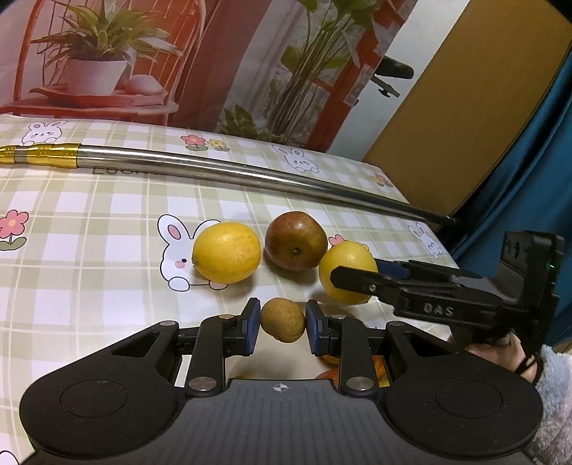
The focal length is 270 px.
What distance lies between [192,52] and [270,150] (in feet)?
0.985

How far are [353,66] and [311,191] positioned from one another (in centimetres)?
50.6

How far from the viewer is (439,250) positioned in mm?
523

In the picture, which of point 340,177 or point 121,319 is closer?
point 121,319

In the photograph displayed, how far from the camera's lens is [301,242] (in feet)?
0.871

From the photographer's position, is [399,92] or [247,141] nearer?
[247,141]

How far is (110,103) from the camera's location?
453 mm

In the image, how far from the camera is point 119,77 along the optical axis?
1.372 ft

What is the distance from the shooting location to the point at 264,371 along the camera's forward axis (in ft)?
0.665

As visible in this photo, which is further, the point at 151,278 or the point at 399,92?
the point at 399,92

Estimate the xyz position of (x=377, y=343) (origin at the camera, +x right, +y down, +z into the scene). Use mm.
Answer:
(38, 40, 94)

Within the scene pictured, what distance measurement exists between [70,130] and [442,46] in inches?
33.18

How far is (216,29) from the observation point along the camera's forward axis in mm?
430

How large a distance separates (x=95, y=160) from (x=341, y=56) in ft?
2.150

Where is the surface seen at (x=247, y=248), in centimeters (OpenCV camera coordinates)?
(-2.9, 0.7, 22.8)

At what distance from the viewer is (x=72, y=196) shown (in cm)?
22.6

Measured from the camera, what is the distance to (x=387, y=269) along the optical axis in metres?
0.266

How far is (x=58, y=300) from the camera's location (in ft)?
0.519

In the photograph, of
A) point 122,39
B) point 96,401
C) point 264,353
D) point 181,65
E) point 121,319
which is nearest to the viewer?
point 96,401

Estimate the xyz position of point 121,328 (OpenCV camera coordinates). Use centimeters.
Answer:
(-12.6, 6.9, 17.6)

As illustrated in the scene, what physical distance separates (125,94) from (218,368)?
2.063 feet

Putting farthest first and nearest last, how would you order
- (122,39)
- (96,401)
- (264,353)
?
1. (122,39)
2. (264,353)
3. (96,401)

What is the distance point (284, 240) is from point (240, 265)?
0.060 meters
